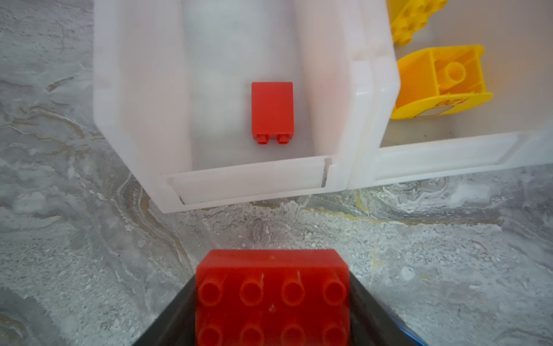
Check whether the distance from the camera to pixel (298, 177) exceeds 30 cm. no
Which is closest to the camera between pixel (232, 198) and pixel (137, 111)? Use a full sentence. For pixel (232, 198) versus pixel (137, 111), closer to the camera is pixel (137, 111).
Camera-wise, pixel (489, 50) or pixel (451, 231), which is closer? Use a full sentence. Between pixel (489, 50) and pixel (451, 231), the one that comes first in depth is pixel (489, 50).
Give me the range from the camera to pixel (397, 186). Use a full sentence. The distance between the lens and pixel (397, 186) is 16.0 cm.
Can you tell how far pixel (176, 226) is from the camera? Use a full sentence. The depth of pixel (176, 226) is 15.3 cm.
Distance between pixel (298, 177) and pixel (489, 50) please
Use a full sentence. The 3D distance between pixel (298, 177) and pixel (489, 50) comes to 15.7 cm.
